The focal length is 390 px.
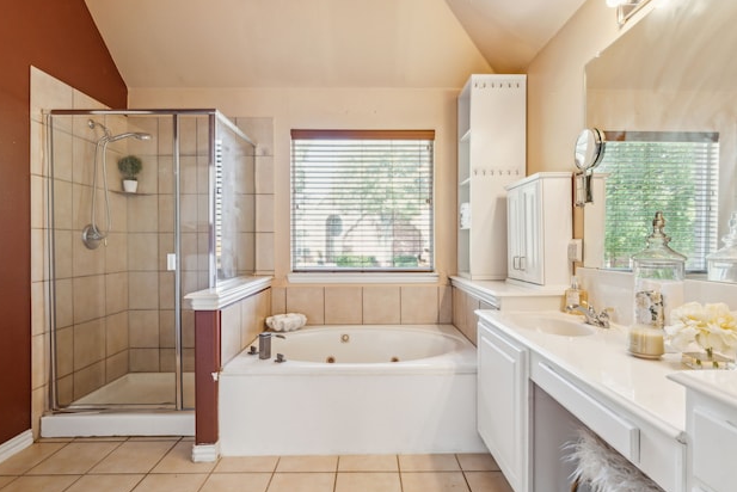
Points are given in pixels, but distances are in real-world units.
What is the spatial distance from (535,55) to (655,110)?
4.09 ft

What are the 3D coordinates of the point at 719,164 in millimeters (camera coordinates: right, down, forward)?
(1070, -249, 1191)

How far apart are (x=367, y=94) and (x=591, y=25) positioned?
61.3 inches

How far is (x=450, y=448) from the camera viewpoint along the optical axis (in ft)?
6.67

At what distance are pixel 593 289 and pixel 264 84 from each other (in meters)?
2.58

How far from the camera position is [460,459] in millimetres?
1987

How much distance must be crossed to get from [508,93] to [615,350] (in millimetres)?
1917

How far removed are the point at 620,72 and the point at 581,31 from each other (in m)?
0.47

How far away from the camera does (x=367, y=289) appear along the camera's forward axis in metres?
2.97

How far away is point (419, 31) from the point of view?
2.65m

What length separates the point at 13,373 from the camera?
6.61 feet

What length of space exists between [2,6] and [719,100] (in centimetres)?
310

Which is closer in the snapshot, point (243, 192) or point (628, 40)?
point (628, 40)

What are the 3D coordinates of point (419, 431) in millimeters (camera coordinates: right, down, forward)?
(268, 969, 2034)

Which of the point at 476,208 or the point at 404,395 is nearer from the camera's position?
the point at 404,395

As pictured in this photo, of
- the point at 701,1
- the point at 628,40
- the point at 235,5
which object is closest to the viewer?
the point at 701,1

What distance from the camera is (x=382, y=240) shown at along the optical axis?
3.05m

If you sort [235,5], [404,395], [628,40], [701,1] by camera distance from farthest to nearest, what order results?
[235,5], [404,395], [628,40], [701,1]

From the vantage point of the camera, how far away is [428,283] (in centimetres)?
300

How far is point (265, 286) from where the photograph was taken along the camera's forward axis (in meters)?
2.85

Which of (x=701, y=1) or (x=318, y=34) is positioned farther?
(x=318, y=34)

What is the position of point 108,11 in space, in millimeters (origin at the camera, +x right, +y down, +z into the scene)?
(-1733, -1561, 2580)

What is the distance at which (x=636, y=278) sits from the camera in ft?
4.44
